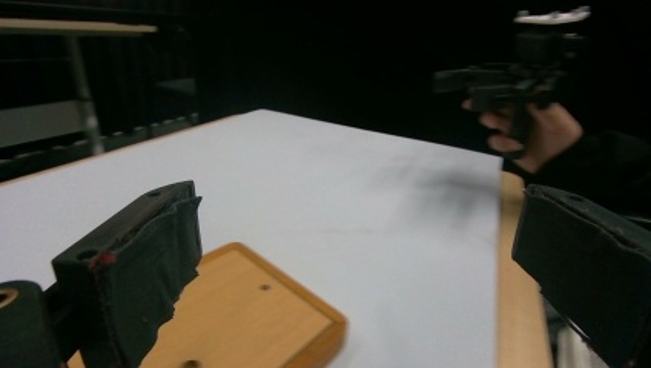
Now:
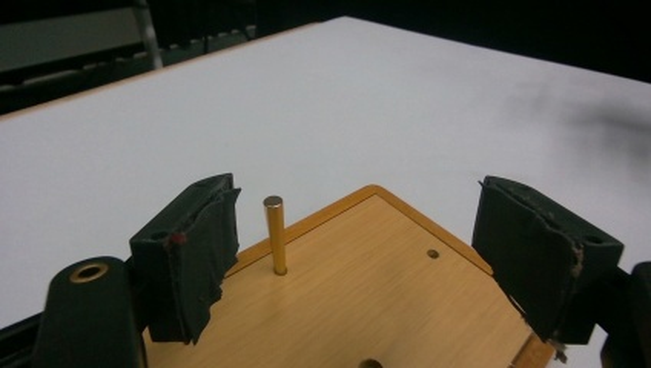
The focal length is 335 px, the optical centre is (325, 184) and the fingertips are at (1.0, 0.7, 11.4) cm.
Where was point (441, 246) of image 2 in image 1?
[273, 281]
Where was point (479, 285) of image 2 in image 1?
[290, 307]
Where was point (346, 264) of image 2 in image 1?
[195, 298]
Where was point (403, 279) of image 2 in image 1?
[235, 305]
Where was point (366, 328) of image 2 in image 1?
[196, 340]
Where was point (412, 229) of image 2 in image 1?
[254, 271]
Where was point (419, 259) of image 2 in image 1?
[252, 291]
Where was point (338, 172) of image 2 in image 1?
[219, 236]
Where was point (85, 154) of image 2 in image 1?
out of view
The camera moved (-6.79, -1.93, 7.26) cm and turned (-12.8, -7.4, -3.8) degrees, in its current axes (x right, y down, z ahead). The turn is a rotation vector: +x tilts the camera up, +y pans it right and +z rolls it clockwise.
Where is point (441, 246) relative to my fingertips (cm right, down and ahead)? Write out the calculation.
In image 1: (273, 281)
Lens distortion: small
Without the rotation = (273, 281) rotated by (12.8, 7.4, 3.8) degrees = (314, 201)
Disparity in x = 314 − 441 = -127 px
Pixels from centre = 314 − 325 = -11 px
Depth = (focal length × move right − pixels from centre × move ahead) / disparity = (335 × (-6.79) − (-11) × 7.26) / (-127) = (-2274.65 − (-79.86)) / (-127) = -2194.79 / (-127) = 17.3 cm
Right of the camera = (x − centre x) × depth / focal length = (441 − 325) × 17.3 / 335 = 6.0 cm
Down from the camera = (y − centre y) × depth / focal length = (246 − 184) × 17.3 / 335 = 3.2 cm
Offset = (right, down, depth) − fingertips = (6.0, 3.2, 17.3) − (1.0, 0.7, 11.4) = (5.0, 2.5, 5.9) cm
Between the fingers? no
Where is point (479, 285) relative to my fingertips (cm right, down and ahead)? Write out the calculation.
In image 1: (290, 307)
Lens distortion: small
Without the rotation = (290, 307) rotated by (12.8, 7.4, 3.8) degrees = (329, 226)
Disparity in x = 329 − 479 = -150 px
Pixels from centre = 329 − 325 = 4 px
Depth = (focal length × move right − pixels from centre × move ahead) / disparity = (335 × (-6.79) − 4 × 7.26) / (-150) = (-2274.65 − 29.04) / (-150) = -2303.69 / (-150) = 15.4 cm
Right of the camera = (x − centre x) × depth / focal length = (479 − 325) × 15.4 / 335 = 7.1 cm
Down from the camera = (y − centre y) × depth / focal length = (285 − 184) × 15.4 / 335 = 4.6 cm
Offset = (right, down, depth) − fingertips = (7.1, 4.6, 15.4) − (1.0, 0.7, 11.4) = (6.1, 3.9, 4.0) cm
Between the fingers? no
